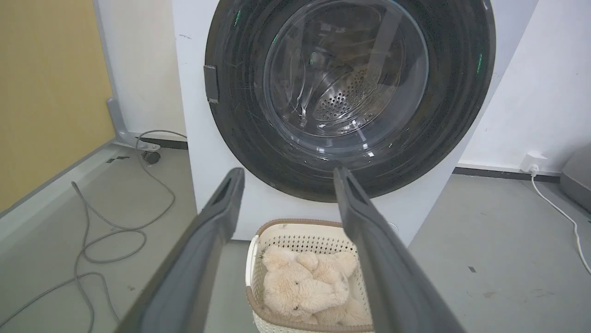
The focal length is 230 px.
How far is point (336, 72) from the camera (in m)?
0.476
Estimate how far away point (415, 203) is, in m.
0.586
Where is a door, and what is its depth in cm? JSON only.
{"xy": [240, 120], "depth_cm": 43.6}
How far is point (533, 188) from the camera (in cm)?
113.4
